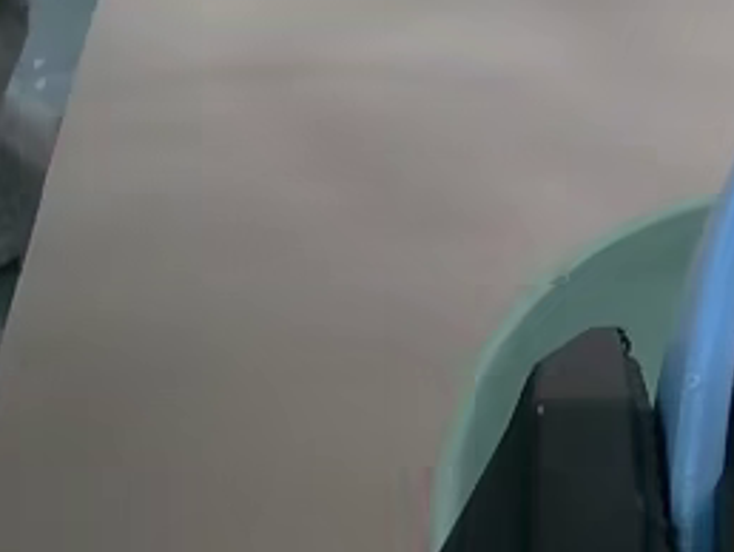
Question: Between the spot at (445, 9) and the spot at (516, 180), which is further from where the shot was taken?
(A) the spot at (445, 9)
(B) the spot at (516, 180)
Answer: (A) the spot at (445, 9)

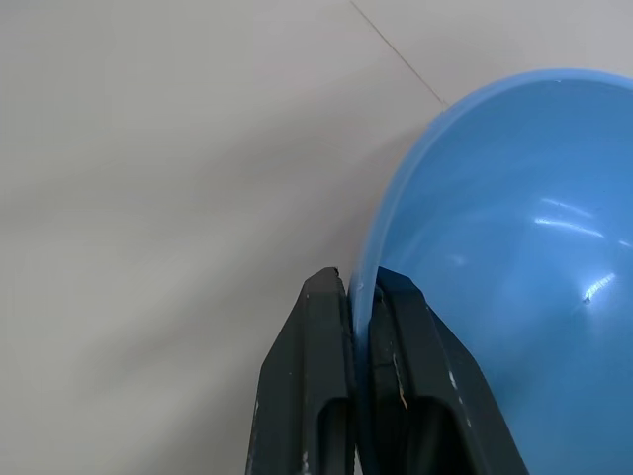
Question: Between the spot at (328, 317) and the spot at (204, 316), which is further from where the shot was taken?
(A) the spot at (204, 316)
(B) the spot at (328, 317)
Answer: (A) the spot at (204, 316)

